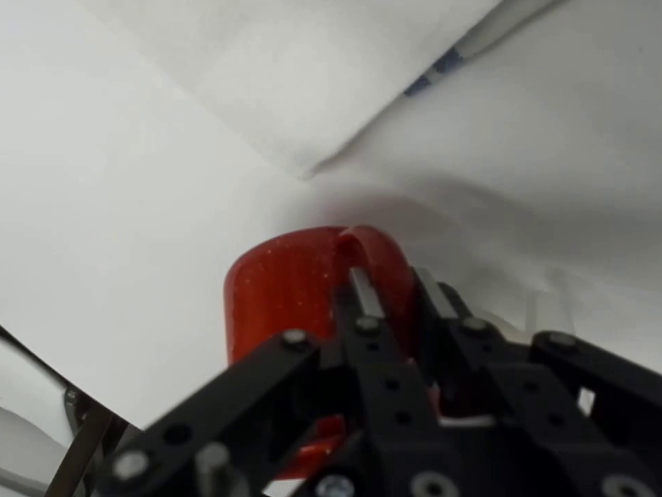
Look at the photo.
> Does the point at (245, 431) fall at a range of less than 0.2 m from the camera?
yes
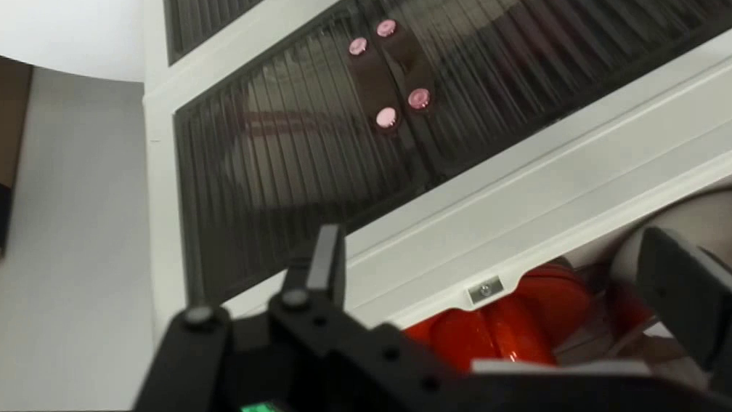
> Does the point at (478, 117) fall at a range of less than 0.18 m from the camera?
no
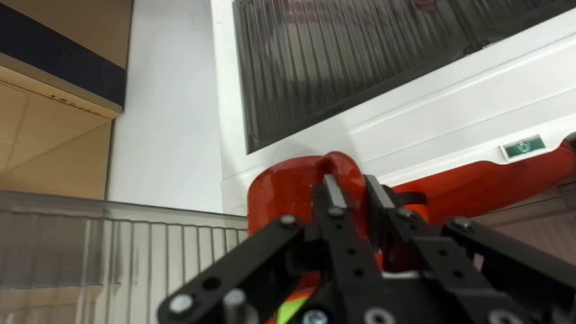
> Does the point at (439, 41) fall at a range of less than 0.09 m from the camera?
no
